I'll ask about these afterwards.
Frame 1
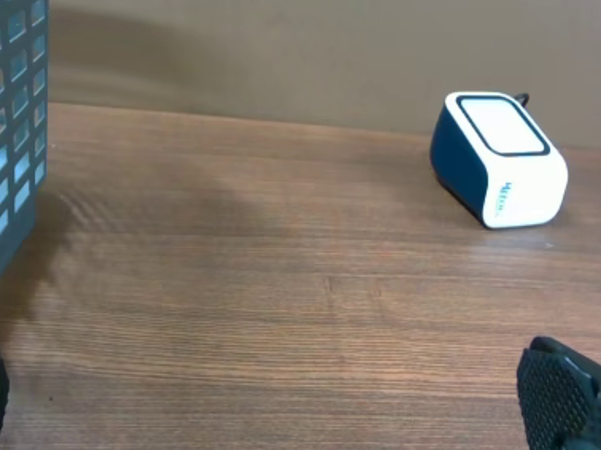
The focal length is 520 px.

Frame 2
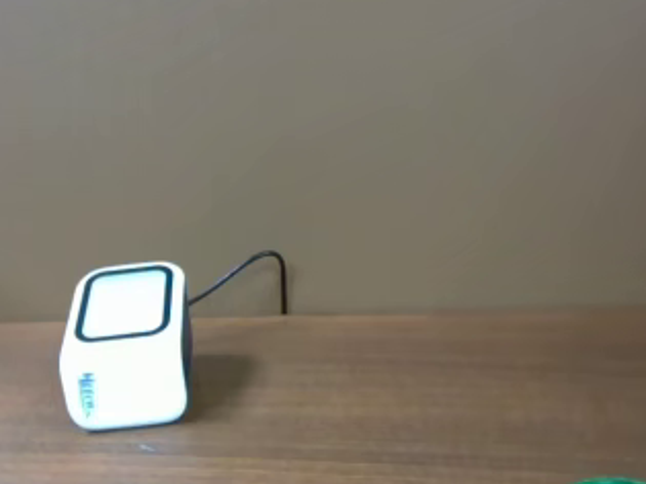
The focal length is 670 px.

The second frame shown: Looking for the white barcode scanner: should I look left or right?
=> left
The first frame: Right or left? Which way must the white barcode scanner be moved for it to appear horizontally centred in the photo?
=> left
